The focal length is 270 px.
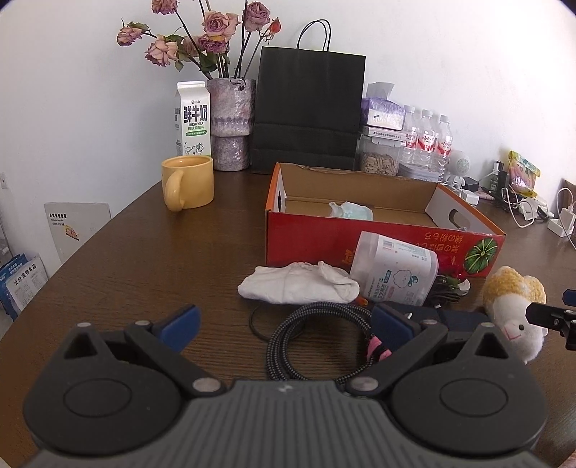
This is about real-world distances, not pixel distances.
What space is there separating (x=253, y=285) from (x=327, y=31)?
692 mm

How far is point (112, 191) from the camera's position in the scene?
799 millimetres

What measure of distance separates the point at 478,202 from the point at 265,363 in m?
0.769

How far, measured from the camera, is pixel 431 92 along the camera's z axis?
623 mm

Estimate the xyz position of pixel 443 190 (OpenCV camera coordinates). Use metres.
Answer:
(0.303, -0.095, 0.449)

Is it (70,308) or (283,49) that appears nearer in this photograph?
(70,308)

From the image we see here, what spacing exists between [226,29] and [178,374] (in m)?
0.597

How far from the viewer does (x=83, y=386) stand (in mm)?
46

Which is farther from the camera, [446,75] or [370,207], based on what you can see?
[446,75]

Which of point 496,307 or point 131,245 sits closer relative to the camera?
point 496,307

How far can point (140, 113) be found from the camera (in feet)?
2.217

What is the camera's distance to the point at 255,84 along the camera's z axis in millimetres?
583

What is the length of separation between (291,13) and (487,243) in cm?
71.7

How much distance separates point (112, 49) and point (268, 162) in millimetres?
668

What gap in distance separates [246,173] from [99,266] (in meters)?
0.437

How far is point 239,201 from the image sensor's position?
48.5cm

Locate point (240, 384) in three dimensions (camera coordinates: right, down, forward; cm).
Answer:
(-1.1, 3.5, 5.9)

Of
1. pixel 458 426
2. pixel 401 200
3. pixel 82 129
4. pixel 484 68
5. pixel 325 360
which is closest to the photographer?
pixel 458 426

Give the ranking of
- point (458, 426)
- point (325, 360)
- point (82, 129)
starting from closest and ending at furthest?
point (458, 426) < point (325, 360) < point (82, 129)

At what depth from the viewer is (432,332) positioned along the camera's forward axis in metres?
0.083

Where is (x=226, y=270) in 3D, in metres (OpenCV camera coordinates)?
(-0.068, 0.035, 0.301)

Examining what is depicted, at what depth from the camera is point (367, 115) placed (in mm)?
561

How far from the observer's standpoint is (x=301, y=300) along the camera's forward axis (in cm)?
23.0
